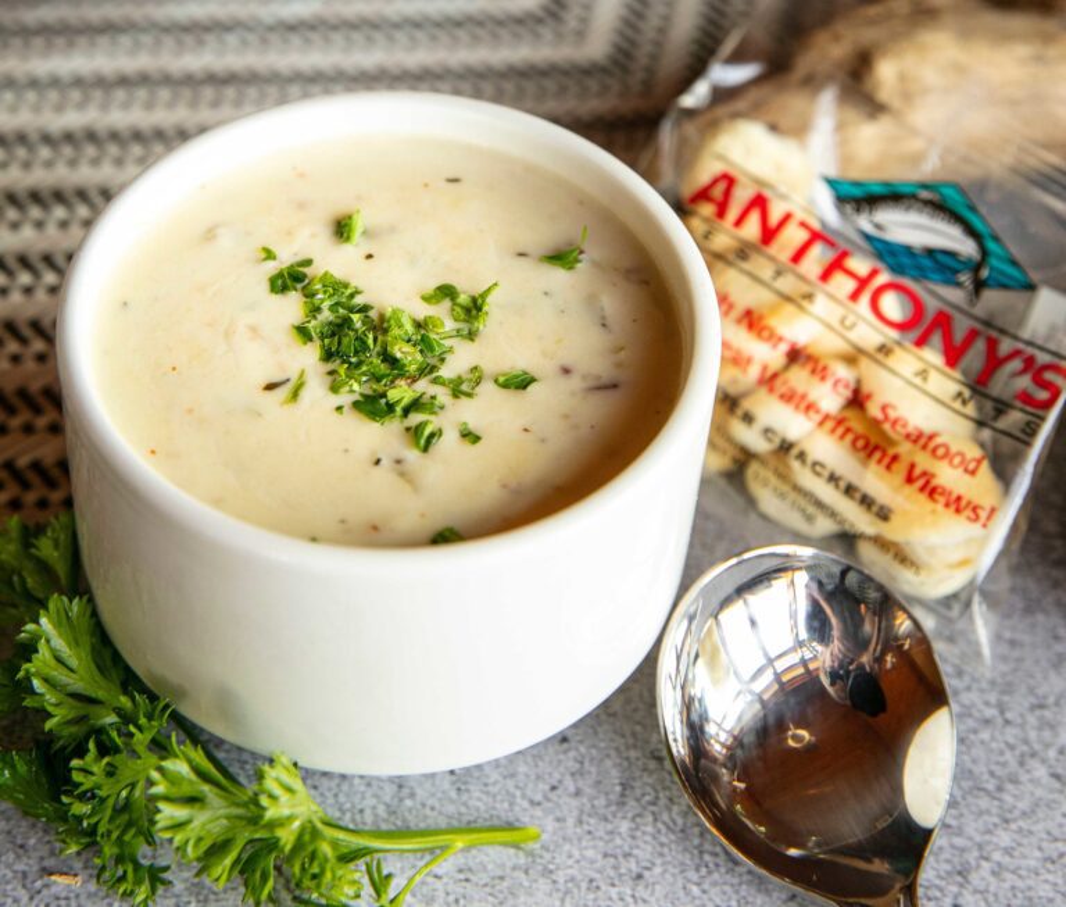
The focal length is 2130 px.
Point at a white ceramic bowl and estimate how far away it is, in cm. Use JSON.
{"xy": [386, 604], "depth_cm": 31.3}
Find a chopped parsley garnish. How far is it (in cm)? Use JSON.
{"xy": [386, 345], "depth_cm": 34.7}
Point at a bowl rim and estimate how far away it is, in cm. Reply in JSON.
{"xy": [333, 552], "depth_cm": 31.0}
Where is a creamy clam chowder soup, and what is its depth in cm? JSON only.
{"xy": [390, 342], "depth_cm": 34.6}
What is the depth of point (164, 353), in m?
0.346
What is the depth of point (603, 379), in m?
0.351
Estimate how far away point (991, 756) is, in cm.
38.3
